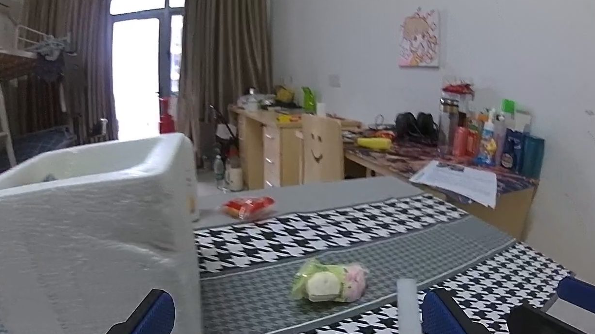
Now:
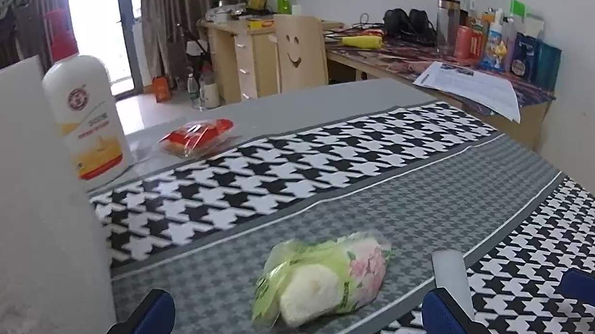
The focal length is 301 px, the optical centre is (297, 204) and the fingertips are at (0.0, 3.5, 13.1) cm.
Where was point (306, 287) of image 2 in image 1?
[320, 279]
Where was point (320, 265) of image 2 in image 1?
[328, 272]
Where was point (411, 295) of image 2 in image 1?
[382, 300]
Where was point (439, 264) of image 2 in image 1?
[400, 286]
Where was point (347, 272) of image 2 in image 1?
[342, 278]
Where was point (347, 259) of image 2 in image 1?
[343, 271]
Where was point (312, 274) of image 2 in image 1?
[324, 275]
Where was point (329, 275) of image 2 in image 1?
[333, 277]
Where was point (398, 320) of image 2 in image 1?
[371, 310]
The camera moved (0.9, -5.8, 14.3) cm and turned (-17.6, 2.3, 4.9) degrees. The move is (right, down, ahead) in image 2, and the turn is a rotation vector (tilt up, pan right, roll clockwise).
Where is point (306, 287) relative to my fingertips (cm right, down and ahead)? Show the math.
Match in image 1: (320, 279)
Lens distortion: small
Corrected for the turn = (320, 279) rotated by (17.6, -2.3, -4.9) degrees = (310, 183)
Shift in y = 183 - 287 = -104 px
Pixels from centre = 183 - 204 = -21 px
Depth = (focal length * move down - pixels from centre * move ahead) / shift = (301 * (-5.8) - (-21) * 14.3) / (-104) = (-1745.8 - (-300.3)) / (-104) = -1445.5 / (-104) = 13.9 cm
Right of the camera = (x - centre x) * depth / focal length = (306 - 297) * 13.9 / 301 = 0.4 cm
Down from the camera = (y - centre y) * depth / focal length = (287 - 204) * 13.9 / 301 = 3.8 cm
Offset = (right, down, depth) - fingertips = (0.4, 3.8, 13.9) - (0.0, 3.5, 13.1) = (0.4, 0.3, 0.8) cm
Would the fingertips close on that exact spot? maybe
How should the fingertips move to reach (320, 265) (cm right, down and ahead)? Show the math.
Match in image 1: (328, 272)
Lens distortion: small
Corrected for the turn = (328, 272) rotated by (17.6, -2.3, -4.9) degrees = (317, 176)
Shift in y = 176 - 265 = -89 px
Pixels from centre = 176 - 204 = -28 px
Depth = (focal length * move down - pixels from centre * move ahead) / shift = (301 * (-5.8) - (-28) * 14.3) / (-89) = (-1745.8 - (-400.4)) / (-89) = -1345.4 / (-89) = 15.1 cm
Right of the camera = (x - centre x) * depth / focal length = (320 - 297) * 15.1 / 301 = 1.2 cm
Down from the camera = (y - centre y) * depth / focal length = (265 - 204) * 15.1 / 301 = 3.1 cm
Offset = (right, down, depth) - fingertips = (1.2, 3.1, 15.1) - (0.0, 3.5, 13.1) = (1.2, -0.4, 2.0) cm
Would the fingertips close on that exact spot? no
